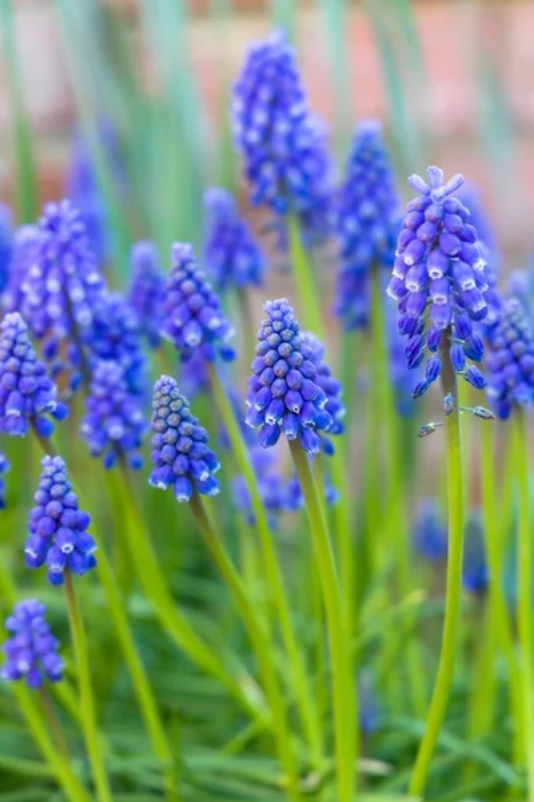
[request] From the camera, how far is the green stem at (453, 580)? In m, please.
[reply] 0.424
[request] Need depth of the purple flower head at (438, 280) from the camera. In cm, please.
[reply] 38.7
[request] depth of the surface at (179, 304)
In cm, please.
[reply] 48.4
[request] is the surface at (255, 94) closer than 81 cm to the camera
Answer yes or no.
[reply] yes
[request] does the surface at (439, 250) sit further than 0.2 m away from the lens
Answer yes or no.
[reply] yes
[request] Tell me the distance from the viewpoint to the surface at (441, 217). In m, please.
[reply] 0.391
